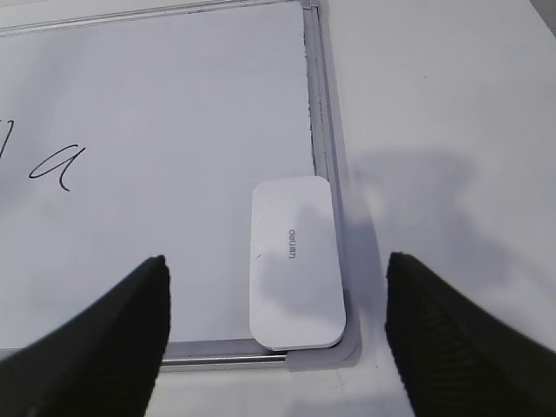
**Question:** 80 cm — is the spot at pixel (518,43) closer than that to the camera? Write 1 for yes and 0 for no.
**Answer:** 1

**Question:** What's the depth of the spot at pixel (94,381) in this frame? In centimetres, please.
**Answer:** That's 7.6 cm.

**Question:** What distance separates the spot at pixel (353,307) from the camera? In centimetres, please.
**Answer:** About 29.0 cm.

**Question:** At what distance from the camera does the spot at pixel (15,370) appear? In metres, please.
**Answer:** Looks like 0.069 m.

